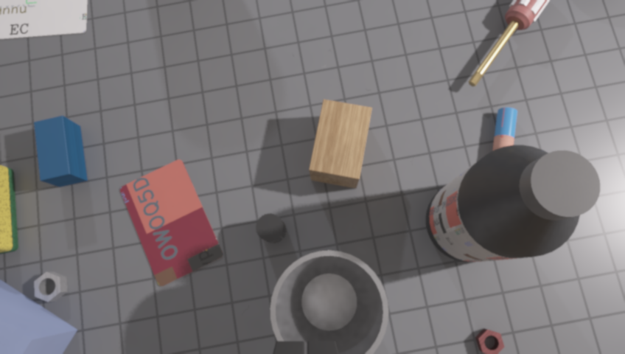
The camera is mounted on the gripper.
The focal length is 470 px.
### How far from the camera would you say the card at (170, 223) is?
I'd estimate 36.5 centimetres.

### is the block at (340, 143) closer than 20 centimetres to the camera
no

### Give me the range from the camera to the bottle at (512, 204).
Depth: 22.8 centimetres.

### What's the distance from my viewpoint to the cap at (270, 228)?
Estimated at 33.6 centimetres.

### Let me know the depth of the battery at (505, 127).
Its depth is about 35.7 centimetres.

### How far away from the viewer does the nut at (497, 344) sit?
Estimated at 33.4 centimetres.

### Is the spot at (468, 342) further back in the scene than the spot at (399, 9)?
no

